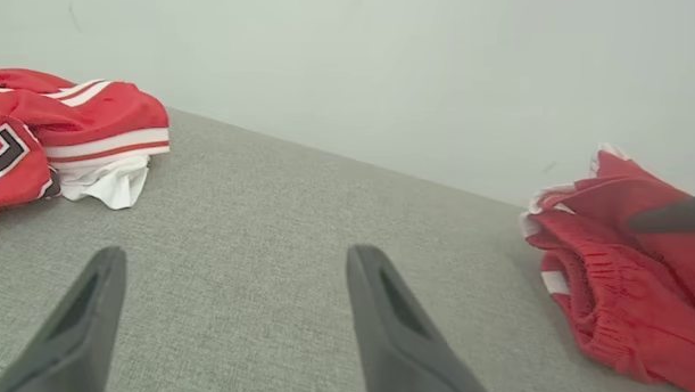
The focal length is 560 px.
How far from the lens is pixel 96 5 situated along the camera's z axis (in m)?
0.63

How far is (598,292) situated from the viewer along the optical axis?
0.33 meters

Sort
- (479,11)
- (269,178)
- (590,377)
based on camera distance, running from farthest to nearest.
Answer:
(479,11)
(269,178)
(590,377)

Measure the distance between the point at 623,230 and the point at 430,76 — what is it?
1.169 feet

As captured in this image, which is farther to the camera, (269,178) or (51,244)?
(269,178)

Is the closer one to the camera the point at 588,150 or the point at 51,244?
the point at 51,244

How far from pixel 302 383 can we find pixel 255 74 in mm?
483

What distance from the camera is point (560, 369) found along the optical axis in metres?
0.31

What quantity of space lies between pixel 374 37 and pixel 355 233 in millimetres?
342

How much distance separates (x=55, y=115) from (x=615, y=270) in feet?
1.08

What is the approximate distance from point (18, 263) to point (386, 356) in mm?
239

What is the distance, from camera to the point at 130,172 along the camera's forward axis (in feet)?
1.06

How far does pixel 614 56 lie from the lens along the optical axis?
25.92 inches

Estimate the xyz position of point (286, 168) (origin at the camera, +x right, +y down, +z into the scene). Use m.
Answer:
(-0.048, -0.022, 0.439)

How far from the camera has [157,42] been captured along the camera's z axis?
2.119 feet

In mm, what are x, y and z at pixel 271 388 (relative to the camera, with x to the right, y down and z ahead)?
(-33, 85, 238)

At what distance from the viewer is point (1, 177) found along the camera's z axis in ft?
0.86

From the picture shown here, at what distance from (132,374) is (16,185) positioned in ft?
0.41

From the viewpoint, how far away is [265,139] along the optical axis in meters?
0.49

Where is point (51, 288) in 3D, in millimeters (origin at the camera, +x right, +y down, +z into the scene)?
(-142, 44, 244)

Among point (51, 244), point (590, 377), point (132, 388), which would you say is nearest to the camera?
point (132, 388)

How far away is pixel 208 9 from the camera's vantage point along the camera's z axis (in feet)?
2.08

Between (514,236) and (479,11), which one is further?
(479,11)
